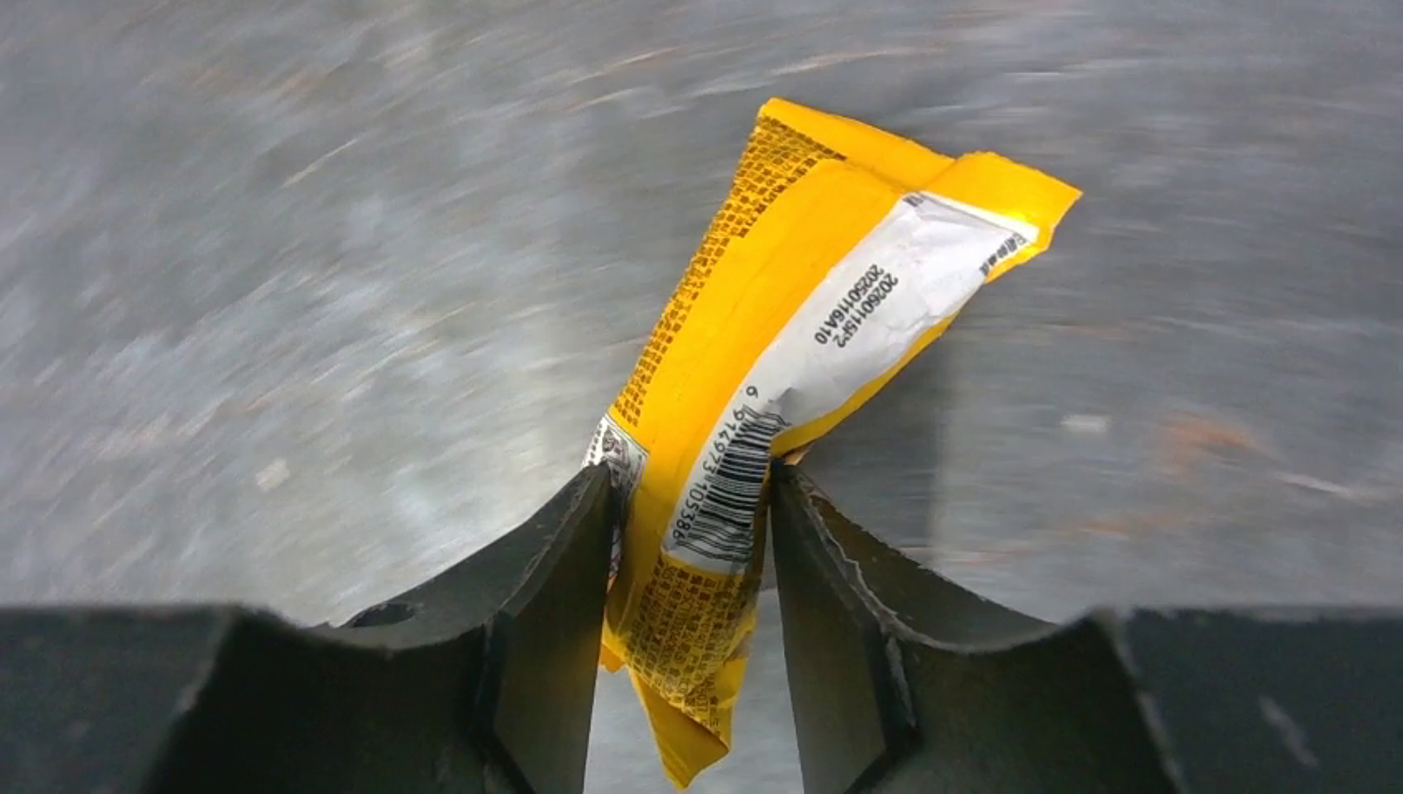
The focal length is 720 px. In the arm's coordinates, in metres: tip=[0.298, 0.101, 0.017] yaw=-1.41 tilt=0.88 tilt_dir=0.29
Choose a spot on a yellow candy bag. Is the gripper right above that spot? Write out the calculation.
Yellow candy bag: at (869, 227)
Going straight down, the gripper lands at: (690, 479)
Gap right in the picture ≈ 0.035 m
Gap up in the picture ≈ 0.046 m
Picture right, in the arm's axes = (cos(yaw), sin(yaw)) = (cos(-1.41), sin(-1.41)) = (0.160, -0.987)
Picture up, in the arm's axes = (-sin(yaw), cos(yaw)) = (0.987, 0.160)
Move = gap right × picture right + gap up × picture up = 0.035 × (0.160, -0.987) + 0.046 × (0.987, 0.160) = (0.051, -0.027) m
Target = tip + move = (0.298, 0.101) + (0.051, -0.027) = (0.349, 0.074) m
Distance to move = √(0.051² + (-0.027)²) = 0.058 m
Lined up (within 0.02 m)? 0.058 ≥ 0.02, so no
